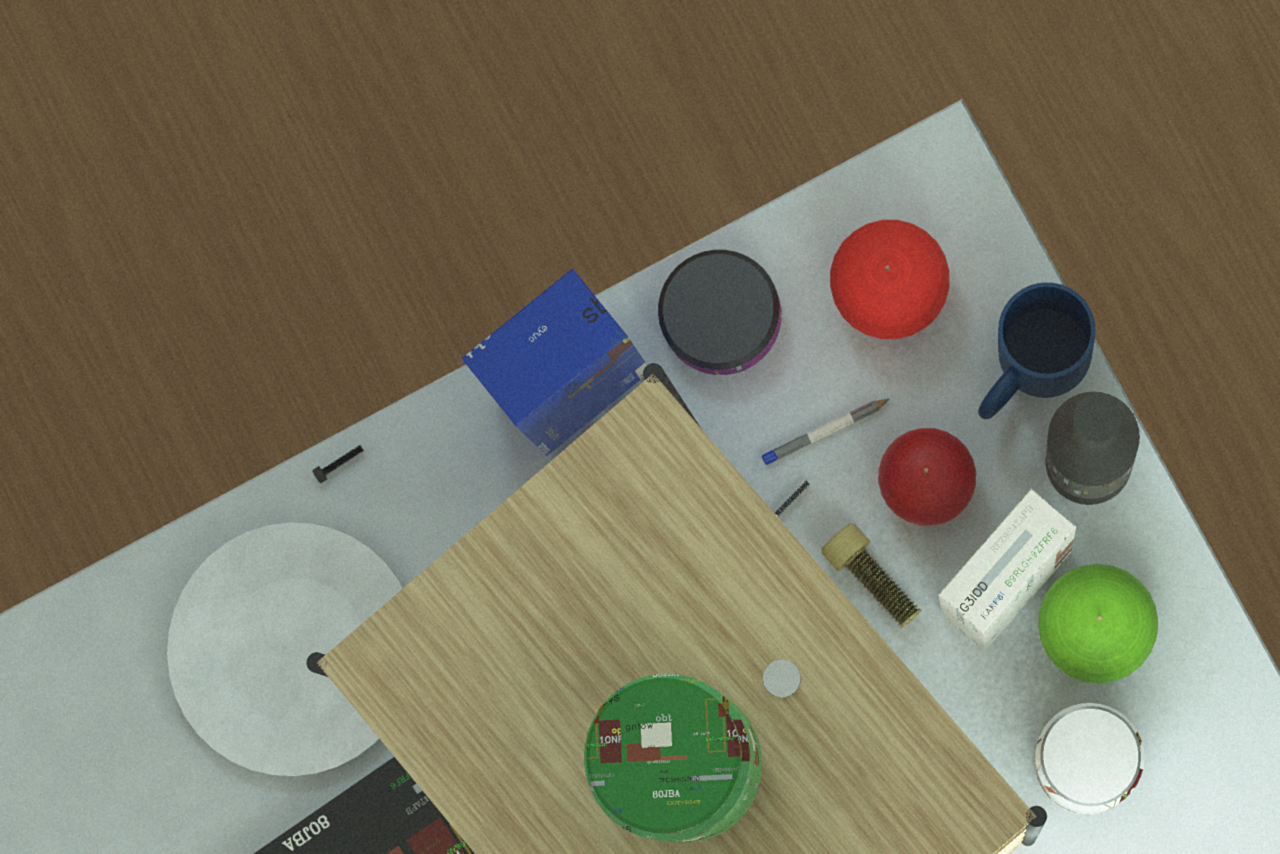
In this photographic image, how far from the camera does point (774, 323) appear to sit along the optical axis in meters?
2.478

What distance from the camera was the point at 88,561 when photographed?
3.381 m

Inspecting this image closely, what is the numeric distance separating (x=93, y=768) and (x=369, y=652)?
0.752 metres

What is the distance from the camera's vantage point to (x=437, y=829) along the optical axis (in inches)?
97.14

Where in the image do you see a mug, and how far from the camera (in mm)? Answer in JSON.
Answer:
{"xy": [1041, 345], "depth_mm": 2486}

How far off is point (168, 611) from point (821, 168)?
1042mm

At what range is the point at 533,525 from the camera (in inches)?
71.67

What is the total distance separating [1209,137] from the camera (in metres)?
3.326

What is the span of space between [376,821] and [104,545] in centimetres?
97.9

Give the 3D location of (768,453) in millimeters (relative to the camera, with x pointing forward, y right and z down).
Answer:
(2492, 90, 19)

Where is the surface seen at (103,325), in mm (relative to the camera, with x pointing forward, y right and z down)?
(3410, -513, -97)

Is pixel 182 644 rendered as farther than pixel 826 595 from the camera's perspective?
Yes

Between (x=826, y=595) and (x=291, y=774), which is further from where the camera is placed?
(x=291, y=774)

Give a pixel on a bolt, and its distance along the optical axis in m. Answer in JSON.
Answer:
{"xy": [336, 464], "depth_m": 2.522}

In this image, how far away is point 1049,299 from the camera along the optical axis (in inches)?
96.40

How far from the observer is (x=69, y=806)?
251.7 centimetres

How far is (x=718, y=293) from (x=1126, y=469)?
1.061 feet

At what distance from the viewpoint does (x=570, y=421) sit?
246.7 cm

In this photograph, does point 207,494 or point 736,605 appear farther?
point 207,494
